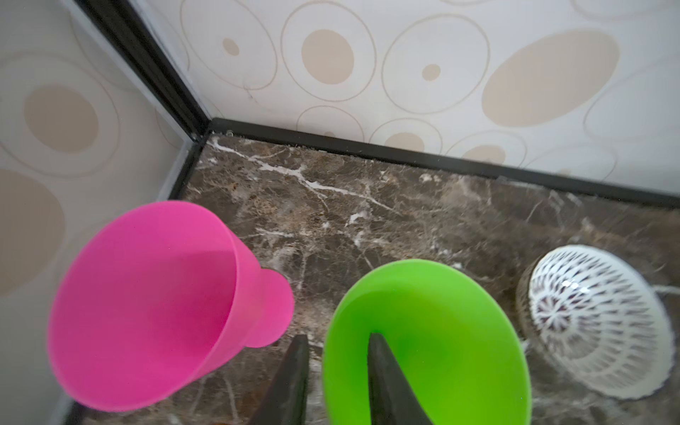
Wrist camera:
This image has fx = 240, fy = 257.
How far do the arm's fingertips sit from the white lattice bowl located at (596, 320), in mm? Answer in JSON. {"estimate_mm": 292}
